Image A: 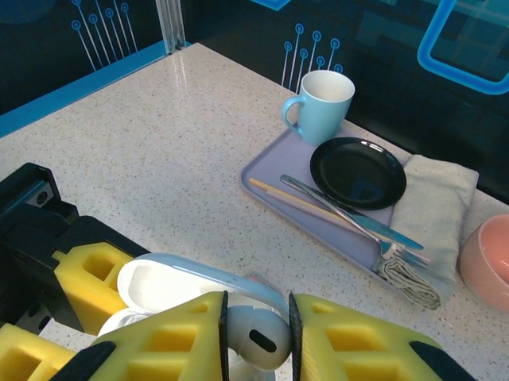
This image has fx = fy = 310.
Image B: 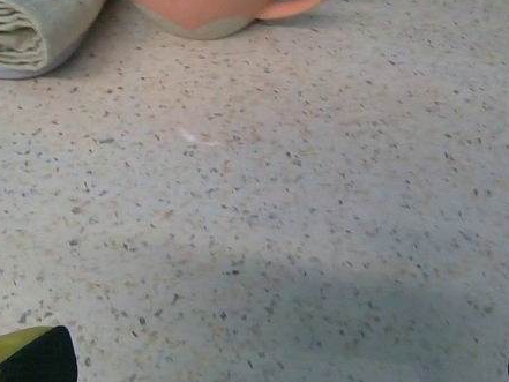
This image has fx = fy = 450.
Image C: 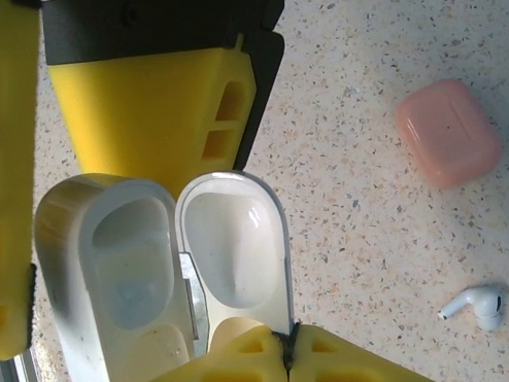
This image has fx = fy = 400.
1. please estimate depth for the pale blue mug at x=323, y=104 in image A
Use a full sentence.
As far as I can tell, the pale blue mug at x=323, y=104 in image A is 45.7 centimeters from the camera.
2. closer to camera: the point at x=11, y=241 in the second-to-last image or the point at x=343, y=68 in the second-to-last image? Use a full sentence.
Looking at the point at x=11, y=241 in the second-to-last image and the point at x=343, y=68 in the second-to-last image, the camera sits closer to the point at x=11, y=241 in the second-to-last image.
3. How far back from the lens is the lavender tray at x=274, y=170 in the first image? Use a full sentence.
The lavender tray at x=274, y=170 in the first image sits 50.3 centimeters from the camera.
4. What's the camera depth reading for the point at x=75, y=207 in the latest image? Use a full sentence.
Along the camera's viewing axis, the point at x=75, y=207 in the latest image is 7.7 centimeters out.
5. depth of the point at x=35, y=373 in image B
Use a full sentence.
The point at x=35, y=373 in image B appears at a camera distance of 8.4 centimeters.
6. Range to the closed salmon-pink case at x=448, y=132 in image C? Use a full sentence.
The z-distance from the camera to the closed salmon-pink case at x=448, y=132 in image C is 21.5 centimeters.
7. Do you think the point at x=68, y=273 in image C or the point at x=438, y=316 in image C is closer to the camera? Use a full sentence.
Between the point at x=438, y=316 in image C and the point at x=68, y=273 in image C, the nearer to the camera turns out to be the point at x=68, y=273 in image C.
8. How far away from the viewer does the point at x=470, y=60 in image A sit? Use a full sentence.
Along the camera's viewing axis, the point at x=470, y=60 in image A is 41.7 centimeters out.
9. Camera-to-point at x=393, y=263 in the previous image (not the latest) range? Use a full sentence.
The point at x=393, y=263 in the previous image (not the latest) lies at roughly 20.4 centimeters from the camera.
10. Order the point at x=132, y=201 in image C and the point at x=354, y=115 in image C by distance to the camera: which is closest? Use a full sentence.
Comparing the point at x=132, y=201 in image C and the point at x=354, y=115 in image C, the smaller distance from the camera belongs to the point at x=132, y=201 in image C.
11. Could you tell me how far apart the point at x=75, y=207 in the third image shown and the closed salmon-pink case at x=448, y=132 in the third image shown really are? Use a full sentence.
The real-world distance between the point at x=75, y=207 in the third image shown and the closed salmon-pink case at x=448, y=132 in the third image shown is approximately 20.0 centimeters.
